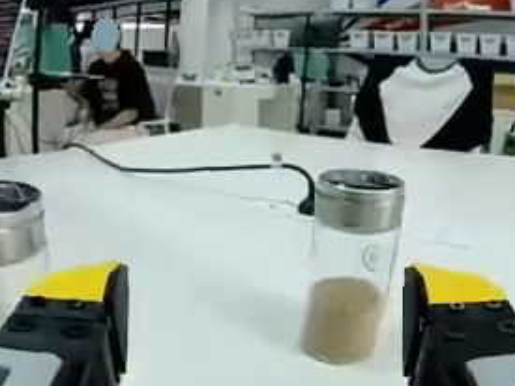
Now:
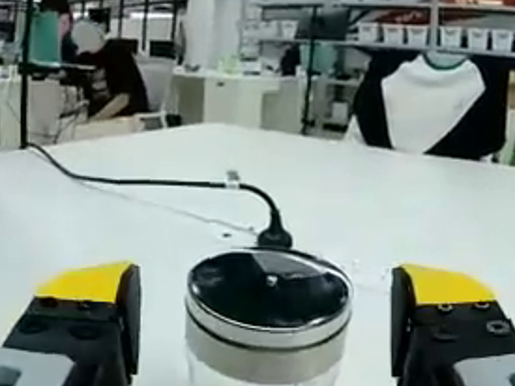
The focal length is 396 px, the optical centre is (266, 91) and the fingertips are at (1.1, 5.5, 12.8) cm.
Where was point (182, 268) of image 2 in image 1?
[236, 239]
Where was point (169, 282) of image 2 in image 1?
[223, 252]
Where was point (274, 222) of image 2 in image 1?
[311, 192]
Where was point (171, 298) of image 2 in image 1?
[225, 267]
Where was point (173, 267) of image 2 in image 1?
[226, 239]
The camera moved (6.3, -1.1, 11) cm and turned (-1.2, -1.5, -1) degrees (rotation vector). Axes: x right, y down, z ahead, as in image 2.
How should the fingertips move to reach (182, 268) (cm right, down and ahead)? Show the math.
Match in image 1: (236, 239)
Lens distortion: too large to triangulate
Depth by eye: about 33.1 cm
Right of the camera: about -7.7 cm
Down from the camera: about 16.3 cm
From the fingertips = (right, down, depth) - fingertips = (-7.7, 16.3, 33.1) - (1.1, 5.5, 12.8) = (-8.8, 10.8, 20.3) cm
Between the fingers? no
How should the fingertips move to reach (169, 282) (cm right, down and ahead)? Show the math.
Match in image 1: (223, 252)
Lens distortion: too large to triangulate
Depth by eye: about 30.5 cm
Right of the camera: about -8.3 cm
Down from the camera: about 16.4 cm
From the fingertips = (right, down, depth) - fingertips = (-8.3, 16.4, 30.5) - (1.1, 5.5, 12.8) = (-9.4, 10.9, 17.7) cm
Between the fingers? no
